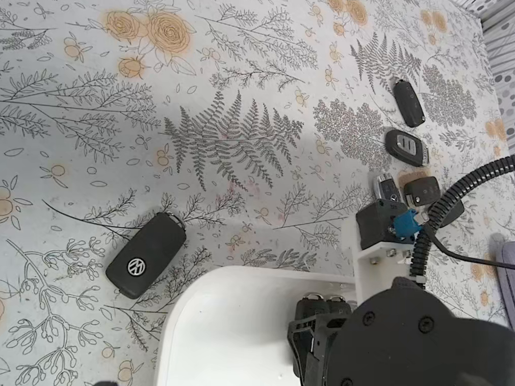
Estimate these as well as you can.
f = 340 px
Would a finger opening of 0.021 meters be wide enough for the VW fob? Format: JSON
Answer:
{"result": false}
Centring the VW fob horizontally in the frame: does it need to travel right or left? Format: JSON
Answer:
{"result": "right"}
